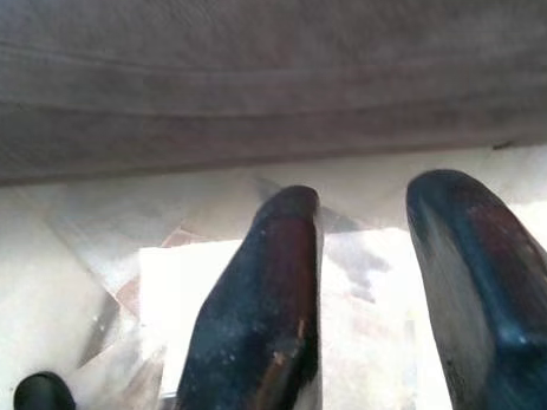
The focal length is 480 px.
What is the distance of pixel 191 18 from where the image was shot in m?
0.298

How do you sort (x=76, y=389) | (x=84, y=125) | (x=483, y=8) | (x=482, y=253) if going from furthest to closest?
1. (x=76, y=389)
2. (x=84, y=125)
3. (x=483, y=8)
4. (x=482, y=253)

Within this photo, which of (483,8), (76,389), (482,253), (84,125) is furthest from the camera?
(76,389)

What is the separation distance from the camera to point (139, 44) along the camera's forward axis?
307mm

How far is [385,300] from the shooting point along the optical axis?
2.204ft

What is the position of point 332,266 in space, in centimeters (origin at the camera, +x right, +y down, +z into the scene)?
(8.4, 8.7, 68.4)

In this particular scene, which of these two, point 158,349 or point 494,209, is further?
point 158,349

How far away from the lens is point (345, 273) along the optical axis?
681 mm

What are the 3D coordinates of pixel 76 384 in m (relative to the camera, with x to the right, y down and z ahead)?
(-0.259, 0.236, 0.645)

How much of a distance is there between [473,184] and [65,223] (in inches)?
27.39

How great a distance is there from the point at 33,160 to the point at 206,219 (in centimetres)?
30.4

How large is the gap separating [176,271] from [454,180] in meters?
0.627

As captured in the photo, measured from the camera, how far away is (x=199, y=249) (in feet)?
2.253

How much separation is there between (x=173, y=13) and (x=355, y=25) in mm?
116

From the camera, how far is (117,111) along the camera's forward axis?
35.9 cm

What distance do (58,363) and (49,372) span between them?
0.016m

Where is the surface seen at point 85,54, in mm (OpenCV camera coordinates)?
(-121, -97, 311)

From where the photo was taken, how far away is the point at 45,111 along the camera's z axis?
0.354 meters

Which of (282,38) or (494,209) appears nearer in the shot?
(494,209)

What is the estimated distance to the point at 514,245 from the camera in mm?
64

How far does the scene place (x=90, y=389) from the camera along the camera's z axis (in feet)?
2.111

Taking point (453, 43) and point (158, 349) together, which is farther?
point (158, 349)

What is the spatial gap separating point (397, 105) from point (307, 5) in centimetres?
12.2
